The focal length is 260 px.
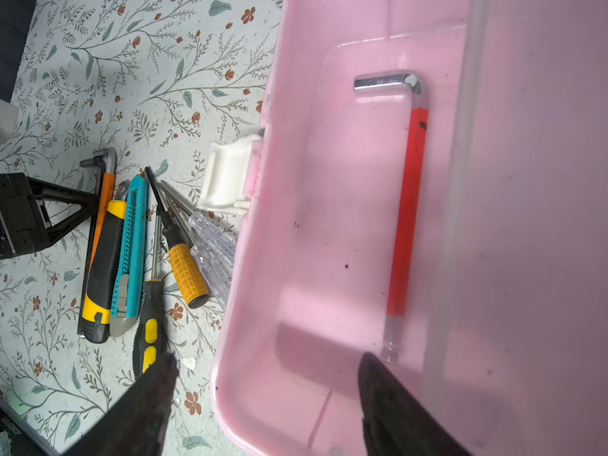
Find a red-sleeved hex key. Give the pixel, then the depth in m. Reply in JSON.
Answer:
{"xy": [407, 205], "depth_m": 0.177}

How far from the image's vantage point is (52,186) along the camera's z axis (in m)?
0.225

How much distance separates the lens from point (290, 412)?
5.92 inches

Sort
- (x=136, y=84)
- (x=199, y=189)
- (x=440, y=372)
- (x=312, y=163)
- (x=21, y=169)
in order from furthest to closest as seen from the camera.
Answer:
(x=21, y=169) → (x=136, y=84) → (x=199, y=189) → (x=312, y=163) → (x=440, y=372)

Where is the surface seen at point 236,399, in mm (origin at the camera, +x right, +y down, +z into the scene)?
(-39, 90, 142)

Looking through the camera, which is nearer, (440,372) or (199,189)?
(440,372)

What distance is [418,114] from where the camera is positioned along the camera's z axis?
17.9 centimetres

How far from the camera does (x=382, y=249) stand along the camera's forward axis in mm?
183

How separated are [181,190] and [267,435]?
0.210 meters

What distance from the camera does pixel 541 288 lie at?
16.1 cm

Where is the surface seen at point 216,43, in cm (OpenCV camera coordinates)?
(-9.5, -18.6, 26.0)

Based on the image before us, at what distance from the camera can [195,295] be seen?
20.4 centimetres

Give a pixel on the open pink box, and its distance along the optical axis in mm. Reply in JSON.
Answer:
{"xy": [350, 197], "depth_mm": 194}

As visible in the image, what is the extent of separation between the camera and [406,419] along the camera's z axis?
69 mm

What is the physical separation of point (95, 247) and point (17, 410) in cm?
23.4

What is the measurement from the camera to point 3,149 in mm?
380

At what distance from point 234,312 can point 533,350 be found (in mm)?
163

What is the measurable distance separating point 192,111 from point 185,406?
0.269m

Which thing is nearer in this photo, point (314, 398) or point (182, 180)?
point (314, 398)
